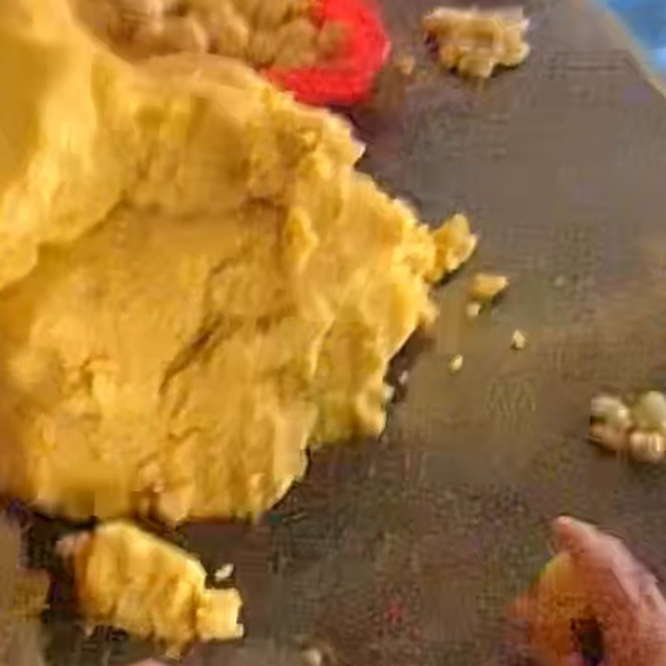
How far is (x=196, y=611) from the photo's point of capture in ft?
1.703

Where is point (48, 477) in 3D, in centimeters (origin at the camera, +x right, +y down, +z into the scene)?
(-15.3, 7.8, 54.0)

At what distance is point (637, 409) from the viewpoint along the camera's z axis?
0.615 meters

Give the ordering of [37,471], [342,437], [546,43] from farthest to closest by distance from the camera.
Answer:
[546,43] > [342,437] > [37,471]

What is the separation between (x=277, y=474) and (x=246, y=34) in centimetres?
42.8

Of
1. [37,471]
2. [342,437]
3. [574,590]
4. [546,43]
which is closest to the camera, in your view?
[574,590]

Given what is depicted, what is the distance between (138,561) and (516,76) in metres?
0.554

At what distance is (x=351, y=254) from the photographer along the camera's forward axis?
0.586 metres

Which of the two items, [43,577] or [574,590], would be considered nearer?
[574,590]

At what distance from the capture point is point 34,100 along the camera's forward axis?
0.498 meters

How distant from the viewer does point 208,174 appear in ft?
1.832

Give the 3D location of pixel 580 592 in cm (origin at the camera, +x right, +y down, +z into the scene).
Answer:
(12.4, 13.0, 48.6)

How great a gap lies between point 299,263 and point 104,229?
10.5cm

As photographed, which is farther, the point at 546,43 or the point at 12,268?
the point at 546,43

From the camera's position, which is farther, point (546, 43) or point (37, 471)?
point (546, 43)

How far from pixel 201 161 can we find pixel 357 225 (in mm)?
93

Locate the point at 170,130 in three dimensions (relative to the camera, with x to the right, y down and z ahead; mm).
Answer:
(-87, -108, 561)

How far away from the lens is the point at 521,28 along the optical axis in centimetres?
90.9

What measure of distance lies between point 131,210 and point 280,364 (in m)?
0.115

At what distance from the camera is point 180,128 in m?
0.561

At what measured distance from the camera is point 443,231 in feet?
2.333

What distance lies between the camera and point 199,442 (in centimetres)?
57.2

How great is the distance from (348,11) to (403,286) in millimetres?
383
